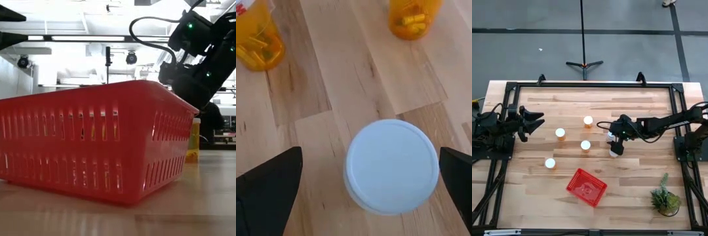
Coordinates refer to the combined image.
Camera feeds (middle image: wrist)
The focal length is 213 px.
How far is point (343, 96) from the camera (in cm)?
16.5
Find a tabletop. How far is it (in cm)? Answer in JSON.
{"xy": [337, 73], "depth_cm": 17.2}
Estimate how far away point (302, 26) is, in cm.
18.7
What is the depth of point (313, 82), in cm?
16.9
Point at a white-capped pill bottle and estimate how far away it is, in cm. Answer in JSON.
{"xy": [392, 166], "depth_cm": 7.9}
